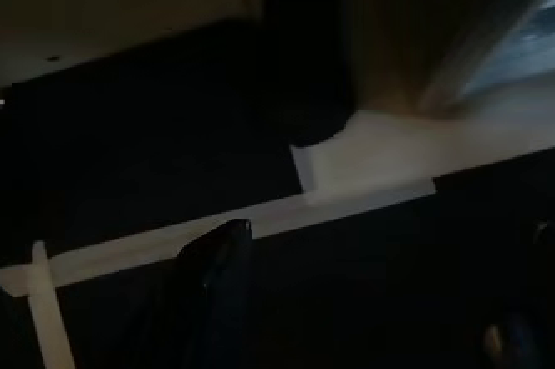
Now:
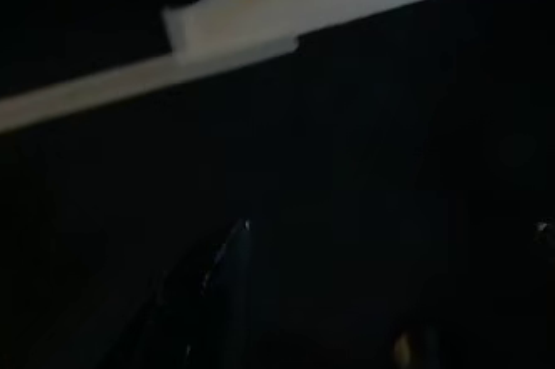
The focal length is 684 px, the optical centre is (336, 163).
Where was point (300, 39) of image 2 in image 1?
[436, 181]
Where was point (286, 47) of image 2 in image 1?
[423, 190]
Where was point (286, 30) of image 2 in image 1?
[423, 171]
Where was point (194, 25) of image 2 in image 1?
[324, 164]
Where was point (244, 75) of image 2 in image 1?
[378, 219]
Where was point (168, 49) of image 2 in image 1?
[298, 189]
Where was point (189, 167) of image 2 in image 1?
[321, 316]
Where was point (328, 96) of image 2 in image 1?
[467, 244]
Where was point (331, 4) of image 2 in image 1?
[471, 145]
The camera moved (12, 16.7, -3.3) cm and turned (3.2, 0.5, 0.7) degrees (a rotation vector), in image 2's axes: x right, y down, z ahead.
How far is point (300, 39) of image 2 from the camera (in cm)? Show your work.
Match in image 1: (436, 181)
Lens distortion: small
Without the rotation = (436, 181) rotated by (-3.2, -0.5, -0.7) degrees = (431, 218)
Shift in y = 218 − 39 = 179 px
Pixels from centre = 218 − 163 = 55 px
Depth = (focal length × move down − pixels from centre × move ahead) / shift = (684 × 16.7 − 55 × (-3.3)) / 179 = (11422.8 − (-181.5)) / 179 = 11604.3 / 179 = 64.8 cm
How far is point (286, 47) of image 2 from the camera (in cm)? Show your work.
Match in image 1: (423, 190)
Lens distortion: small
Without the rotation = (423, 190) rotated by (-3.2, -0.5, -0.7) degrees = (418, 227)
Shift in y = 227 − 47 = 180 px
Pixels from centre = 227 − 163 = 64 px
Depth = (focal length × move down − pixels from centre × move ahead) / shift = (684 × 16.7 − 64 × (-3.3)) / 180 = (11422.8 − (-211.2)) / 180 = 11634 / 180 = 64.6 cm
